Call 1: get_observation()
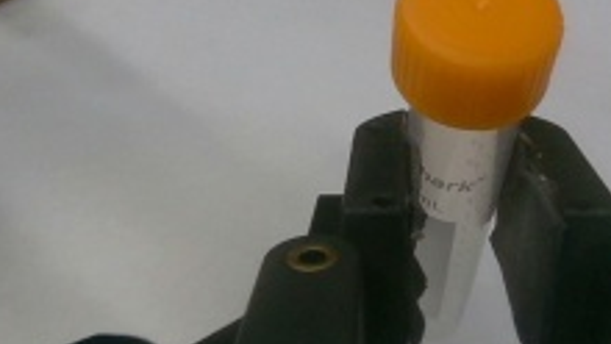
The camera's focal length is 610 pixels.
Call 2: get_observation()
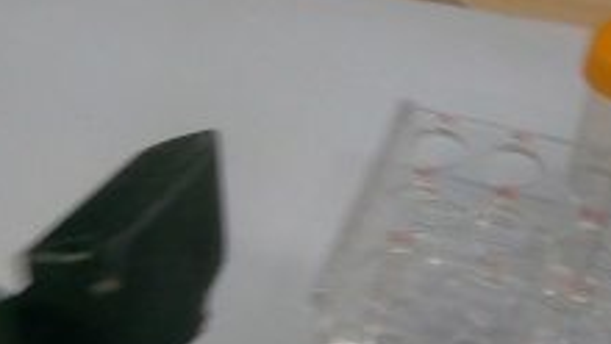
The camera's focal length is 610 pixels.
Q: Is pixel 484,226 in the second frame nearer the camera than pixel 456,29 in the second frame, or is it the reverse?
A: Pretty sure it's pixel 484,226 in the second frame.
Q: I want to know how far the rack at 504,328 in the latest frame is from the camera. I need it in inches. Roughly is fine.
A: 6 inches from the camera.
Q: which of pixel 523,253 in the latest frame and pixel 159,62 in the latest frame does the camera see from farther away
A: Pixel 159,62 in the latest frame is further away.
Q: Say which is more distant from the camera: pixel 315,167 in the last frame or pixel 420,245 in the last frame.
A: Pixel 315,167 in the last frame, it's more distant.
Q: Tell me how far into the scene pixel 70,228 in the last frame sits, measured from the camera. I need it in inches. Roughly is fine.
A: Pixel 70,228 in the last frame sits about 3 inches away.
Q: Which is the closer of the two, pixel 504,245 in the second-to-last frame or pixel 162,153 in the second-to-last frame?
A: Pixel 504,245 in the second-to-last frame is in front.
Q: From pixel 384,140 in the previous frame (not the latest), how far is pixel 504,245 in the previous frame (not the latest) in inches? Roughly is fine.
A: I get 1 inch.
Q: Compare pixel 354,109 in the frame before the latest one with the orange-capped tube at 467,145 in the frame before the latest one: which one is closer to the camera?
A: The orange-capped tube at 467,145 in the frame before the latest one.
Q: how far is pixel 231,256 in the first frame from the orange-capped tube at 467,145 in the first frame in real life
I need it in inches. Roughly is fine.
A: I'd say 7 inches.
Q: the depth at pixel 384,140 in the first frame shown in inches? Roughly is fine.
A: 4 inches.
